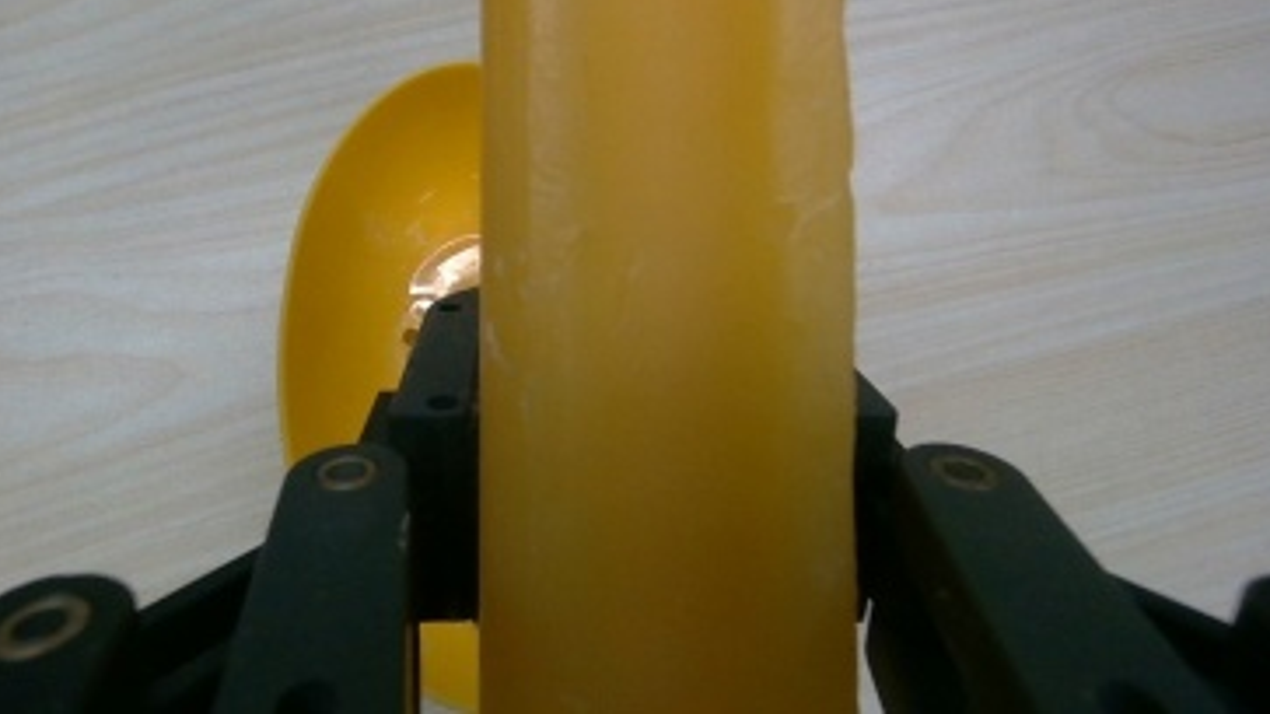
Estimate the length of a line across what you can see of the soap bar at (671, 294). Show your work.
Physical size ≈ 3.3 cm
Endpoints: (484, 294), (851, 294)
Apparent size = 851 - 484 = 367 px
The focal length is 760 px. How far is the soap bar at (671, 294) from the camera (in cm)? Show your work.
Depth = focal length × physical size / apparent size = 760 × 3.3 / 367 = 6.8 cm
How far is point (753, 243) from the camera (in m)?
0.065
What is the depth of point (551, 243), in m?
0.066
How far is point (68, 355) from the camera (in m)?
0.194
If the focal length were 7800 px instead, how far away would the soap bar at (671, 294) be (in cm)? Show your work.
Depth = focal length × physical size / apparent size = 7800 × 3.3 / 367 = 70.1 cm
